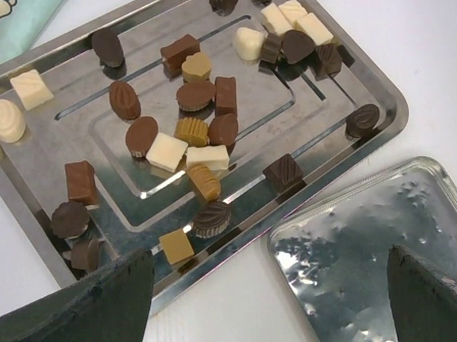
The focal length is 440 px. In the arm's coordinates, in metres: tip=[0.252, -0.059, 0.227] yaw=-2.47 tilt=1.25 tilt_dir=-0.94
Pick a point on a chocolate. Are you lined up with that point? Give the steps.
Chocolate: at (71, 217)
Going straight down, the gripper lands at: (239, 319)
Error right in the picture ≈ -0.134 m
Error up in the picture ≈ 0.073 m
Picture right, in the arm's axes = (cos(yaw), sin(yaw)) = (cos(-2.47), sin(-2.47)) = (-0.783, -0.622)
Picture up, in the arm's axes = (-sin(yaw), cos(yaw)) = (0.622, -0.783)
Move = error right × picture right + error up × picture up = -0.134 × (-0.783, -0.622) + 0.073 × (0.622, -0.783) = (0.150, 0.026) m
Goal = tip + move = (0.252, -0.059) + (0.150, 0.026) = (0.402, -0.033) m
Distance to move = √(0.150² + 0.026²) = 0.152 m
Lined up (within 0.02 m)? 0.152 ≥ 0.02, so no
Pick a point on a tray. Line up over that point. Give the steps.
Tray: at (293, 105)
Going straight down, the gripper lands at: (239, 319)
Error right in the picture ≈ 0.047 m
Error up in the picture ≈ 0.198 m
Picture right, in the arm's axes = (cos(yaw), sin(yaw)) = (cos(-2.47), sin(-2.47)) = (-0.783, -0.622)
Picture up, in the arm's axes = (-sin(yaw), cos(yaw)) = (0.622, -0.783)
Move = error right × picture right + error up × picture up = 0.047 × (-0.783, -0.622) + 0.198 × (0.622, -0.783) = (0.086, -0.184) m
Goal = tip + move = (0.252, -0.059) + (0.086, -0.184) = (0.338, -0.243) m
Distance to move = √(0.086² + (-0.184)²) = 0.203 m
Already lined up (within 0.02 m)? 0.203 ≥ 0.02, so no
